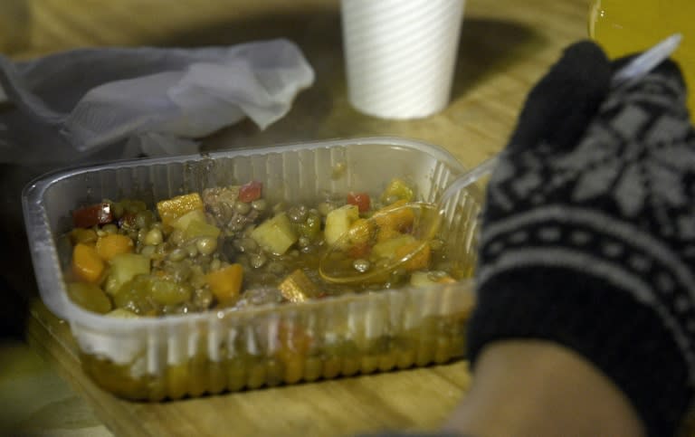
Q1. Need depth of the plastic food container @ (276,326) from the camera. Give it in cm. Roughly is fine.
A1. 42 cm

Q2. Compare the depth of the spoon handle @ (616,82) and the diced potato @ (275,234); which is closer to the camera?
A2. the spoon handle

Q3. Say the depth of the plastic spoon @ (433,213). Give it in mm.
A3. 491 mm

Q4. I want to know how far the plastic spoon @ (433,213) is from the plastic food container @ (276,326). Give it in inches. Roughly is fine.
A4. 4 in

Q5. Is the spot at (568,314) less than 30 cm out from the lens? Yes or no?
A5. no

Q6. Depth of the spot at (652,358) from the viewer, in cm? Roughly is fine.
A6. 37 cm

